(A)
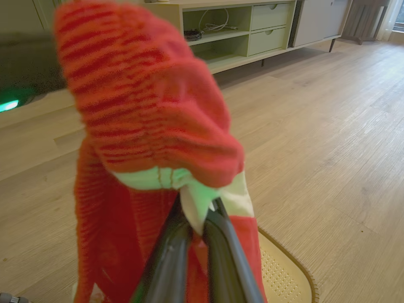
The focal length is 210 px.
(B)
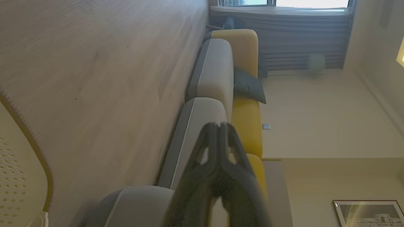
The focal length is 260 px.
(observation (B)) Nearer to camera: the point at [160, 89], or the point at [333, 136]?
The point at [160, 89]
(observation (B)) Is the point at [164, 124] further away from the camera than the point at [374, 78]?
Nope
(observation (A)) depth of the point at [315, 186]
781 mm
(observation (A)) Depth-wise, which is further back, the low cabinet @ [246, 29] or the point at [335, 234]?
The low cabinet @ [246, 29]
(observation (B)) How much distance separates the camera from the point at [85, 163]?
872 mm
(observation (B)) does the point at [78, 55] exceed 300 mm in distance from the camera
Yep
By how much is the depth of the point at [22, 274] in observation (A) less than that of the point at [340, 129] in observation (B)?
2490 mm
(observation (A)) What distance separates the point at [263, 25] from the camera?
1396 mm
